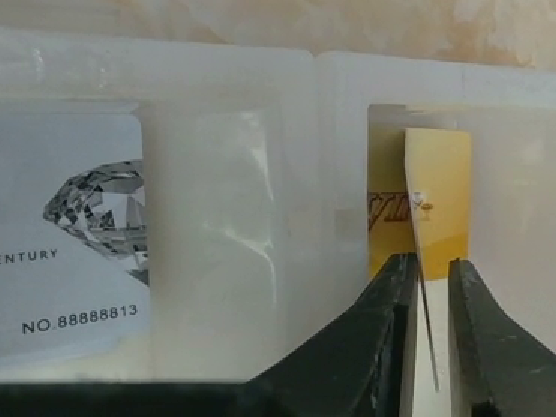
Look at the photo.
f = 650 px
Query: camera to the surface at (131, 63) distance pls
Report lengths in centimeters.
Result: 11.4 cm from the camera.
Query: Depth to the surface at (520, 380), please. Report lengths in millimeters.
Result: I'd estimate 75 mm.
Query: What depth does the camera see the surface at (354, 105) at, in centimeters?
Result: Looks like 13.2 cm.
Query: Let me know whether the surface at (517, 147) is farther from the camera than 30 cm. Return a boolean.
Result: False
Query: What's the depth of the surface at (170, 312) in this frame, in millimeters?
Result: Close to 178 mm.
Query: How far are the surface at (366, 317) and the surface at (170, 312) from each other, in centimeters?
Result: Estimated: 8.5 cm.
